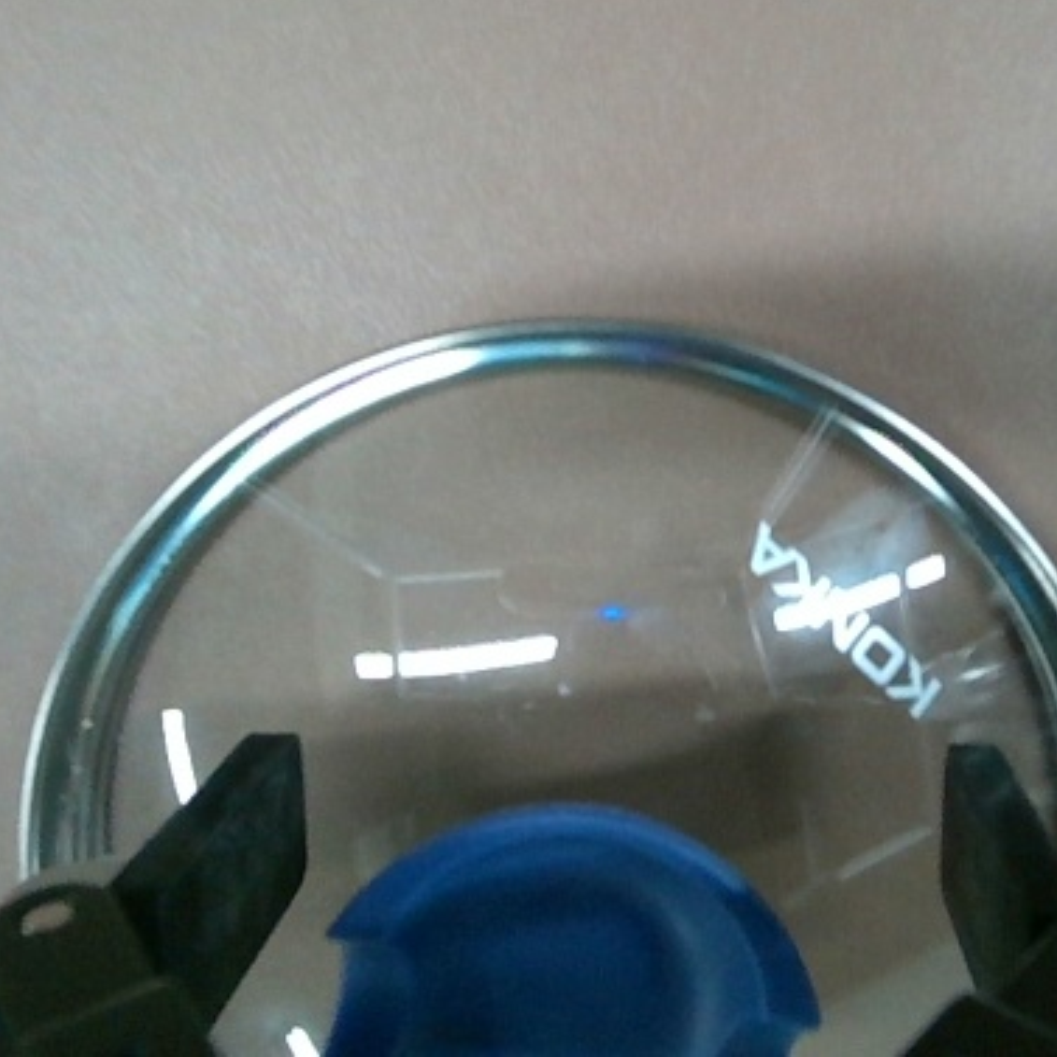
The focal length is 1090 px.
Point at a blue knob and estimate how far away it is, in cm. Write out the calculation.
Position in the image: (576, 946)
Endpoints: (332, 930), (780, 930)
Size in the image = 780 − 332 = 448 px
Actual size ≈ 5.6 cm
Distance = focal length × actual size ÷ size in the image = 1090 × 5.6 ÷ 448 = 13.6 cm
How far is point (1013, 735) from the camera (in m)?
0.176
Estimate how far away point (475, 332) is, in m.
0.169
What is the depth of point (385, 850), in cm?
17.4
